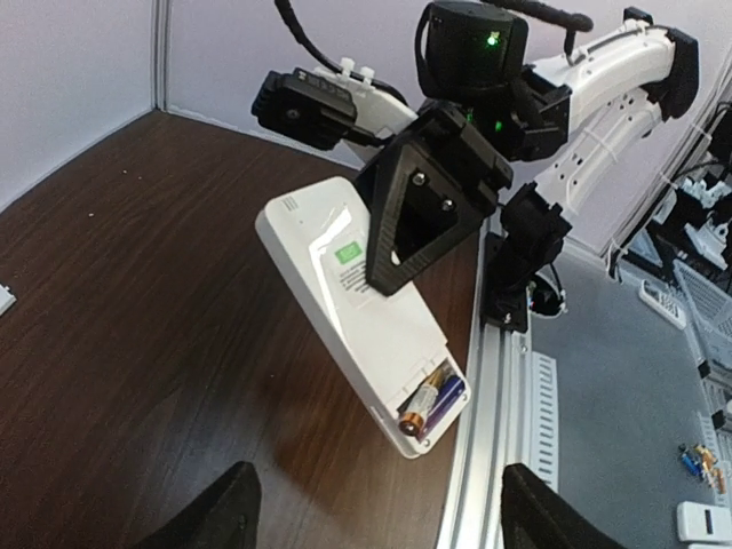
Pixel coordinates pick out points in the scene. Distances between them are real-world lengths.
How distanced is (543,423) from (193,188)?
1.880 feet

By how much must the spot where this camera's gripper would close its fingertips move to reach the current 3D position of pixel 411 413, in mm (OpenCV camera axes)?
(15, 3, 70)

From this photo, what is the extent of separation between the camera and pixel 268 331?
39.5 cm

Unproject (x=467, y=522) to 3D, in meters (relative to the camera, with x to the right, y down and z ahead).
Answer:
(0.085, 0.219, 0.305)

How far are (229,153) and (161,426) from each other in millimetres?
474

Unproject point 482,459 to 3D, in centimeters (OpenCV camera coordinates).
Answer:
(10.8, 17.5, 35.4)

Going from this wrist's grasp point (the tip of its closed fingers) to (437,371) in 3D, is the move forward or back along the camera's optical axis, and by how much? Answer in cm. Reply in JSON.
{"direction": "forward", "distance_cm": 9.1}

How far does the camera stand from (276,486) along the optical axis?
0.291 m

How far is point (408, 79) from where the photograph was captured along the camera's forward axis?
592 mm

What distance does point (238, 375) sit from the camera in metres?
0.351

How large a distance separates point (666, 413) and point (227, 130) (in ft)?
2.955

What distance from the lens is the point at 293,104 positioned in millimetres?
182

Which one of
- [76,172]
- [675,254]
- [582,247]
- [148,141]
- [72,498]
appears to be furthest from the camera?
[675,254]

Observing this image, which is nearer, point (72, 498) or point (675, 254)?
point (72, 498)

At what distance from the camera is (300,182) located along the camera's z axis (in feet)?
1.946

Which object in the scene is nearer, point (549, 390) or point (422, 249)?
point (422, 249)

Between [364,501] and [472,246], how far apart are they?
0.418 meters

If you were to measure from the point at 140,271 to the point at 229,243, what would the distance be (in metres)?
0.120

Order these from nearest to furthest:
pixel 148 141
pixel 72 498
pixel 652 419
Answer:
pixel 72 498, pixel 652 419, pixel 148 141

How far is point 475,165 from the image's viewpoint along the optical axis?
0.638 feet

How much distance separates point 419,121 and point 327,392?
26.6cm

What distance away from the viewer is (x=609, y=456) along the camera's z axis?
383 millimetres

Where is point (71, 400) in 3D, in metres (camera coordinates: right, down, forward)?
(-0.289, 0.109, 0.276)

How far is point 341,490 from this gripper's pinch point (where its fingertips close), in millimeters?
247

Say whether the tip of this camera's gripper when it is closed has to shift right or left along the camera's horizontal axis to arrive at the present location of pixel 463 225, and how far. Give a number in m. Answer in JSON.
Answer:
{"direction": "right", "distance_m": 0.046}

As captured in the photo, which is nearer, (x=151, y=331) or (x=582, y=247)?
(x=151, y=331)

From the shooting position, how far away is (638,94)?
0.333 meters
